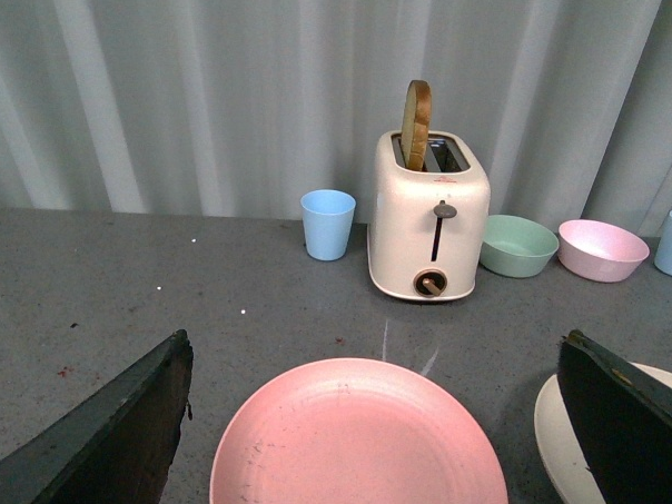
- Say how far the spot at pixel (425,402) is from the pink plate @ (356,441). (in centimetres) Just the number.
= 7.5
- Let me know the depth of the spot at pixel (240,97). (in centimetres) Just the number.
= 66.8
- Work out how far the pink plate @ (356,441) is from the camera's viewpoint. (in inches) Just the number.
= 15.7
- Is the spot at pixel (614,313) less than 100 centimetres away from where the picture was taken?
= Yes.
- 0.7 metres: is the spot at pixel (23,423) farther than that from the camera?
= No.
